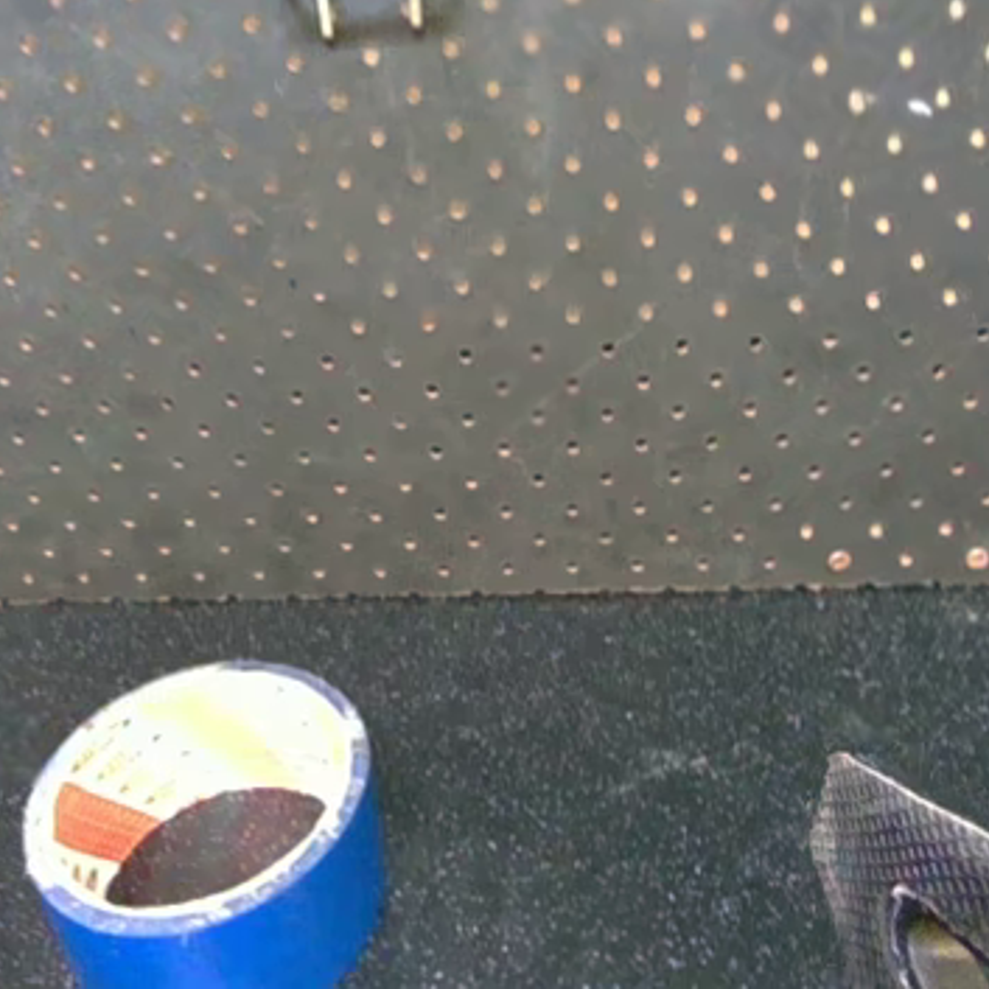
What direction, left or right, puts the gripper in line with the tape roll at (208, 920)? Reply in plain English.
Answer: With respect to the fingers, the tape roll at (208, 920) is located on the left.
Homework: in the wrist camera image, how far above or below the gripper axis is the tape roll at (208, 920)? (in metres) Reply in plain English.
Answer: The up/down move of the end effector in its own frame that lines it up with the tape roll at (208, 920) is 0.108 m down.
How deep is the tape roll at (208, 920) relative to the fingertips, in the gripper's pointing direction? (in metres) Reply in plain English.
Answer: The fingertips would draw even with the tape roll at (208, 920) after a forward move of 0.061 m.
